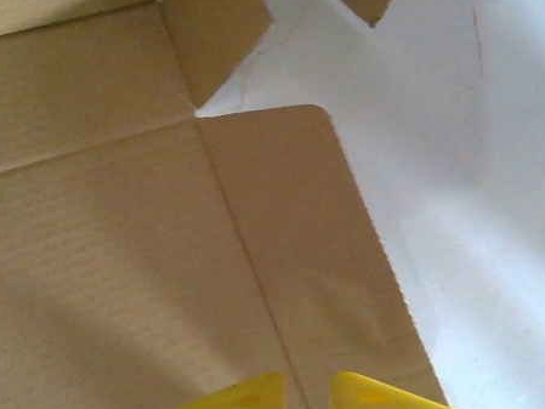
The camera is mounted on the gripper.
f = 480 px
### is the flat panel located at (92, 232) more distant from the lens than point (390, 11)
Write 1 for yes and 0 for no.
0

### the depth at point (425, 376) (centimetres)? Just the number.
17.0

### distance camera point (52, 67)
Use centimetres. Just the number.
17.6

